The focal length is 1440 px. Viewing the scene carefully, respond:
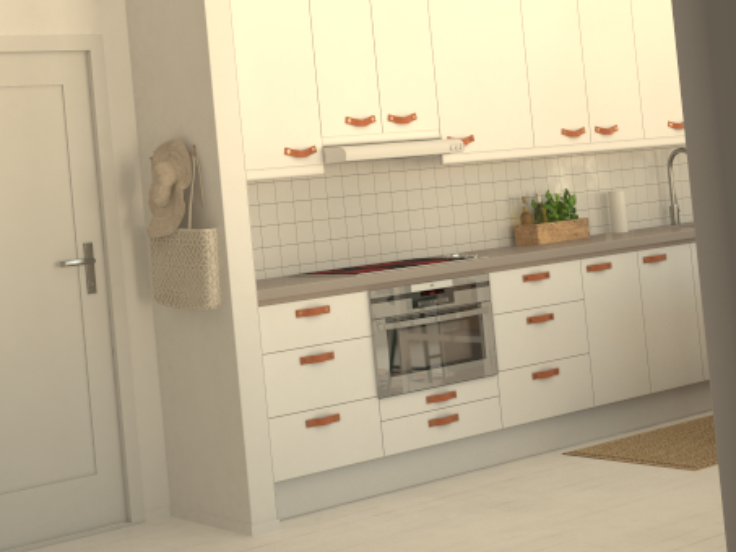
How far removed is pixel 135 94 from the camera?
5.99 meters

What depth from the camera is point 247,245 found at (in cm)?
563

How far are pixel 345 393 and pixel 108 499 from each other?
1064mm

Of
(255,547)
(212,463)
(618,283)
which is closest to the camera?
(255,547)

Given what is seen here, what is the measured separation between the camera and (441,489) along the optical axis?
6.19 m

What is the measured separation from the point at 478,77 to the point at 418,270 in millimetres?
1127

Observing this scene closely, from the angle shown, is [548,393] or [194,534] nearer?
[194,534]

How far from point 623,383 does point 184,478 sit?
88.8 inches

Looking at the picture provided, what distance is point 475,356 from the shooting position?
643 centimetres

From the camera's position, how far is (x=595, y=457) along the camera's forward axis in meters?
6.59

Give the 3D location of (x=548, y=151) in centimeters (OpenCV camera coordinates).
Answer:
(88, -61, 708)

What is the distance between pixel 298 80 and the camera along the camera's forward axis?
6131 millimetres

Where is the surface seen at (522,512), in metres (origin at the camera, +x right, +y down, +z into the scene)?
(0.59, 0.90, 5.67)

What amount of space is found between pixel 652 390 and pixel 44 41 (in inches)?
134

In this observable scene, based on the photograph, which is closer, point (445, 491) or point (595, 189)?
point (445, 491)

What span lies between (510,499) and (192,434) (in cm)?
131

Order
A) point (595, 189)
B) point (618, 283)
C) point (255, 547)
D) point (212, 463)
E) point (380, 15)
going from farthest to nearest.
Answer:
point (595, 189)
point (618, 283)
point (380, 15)
point (212, 463)
point (255, 547)

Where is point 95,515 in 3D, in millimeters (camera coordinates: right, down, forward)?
(-1114, 972, 5923)

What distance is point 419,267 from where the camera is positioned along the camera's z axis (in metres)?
6.26

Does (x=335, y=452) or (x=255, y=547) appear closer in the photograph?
(x=255, y=547)

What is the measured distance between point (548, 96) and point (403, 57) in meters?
0.93

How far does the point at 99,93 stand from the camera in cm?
590

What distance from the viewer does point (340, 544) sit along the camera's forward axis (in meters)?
5.39
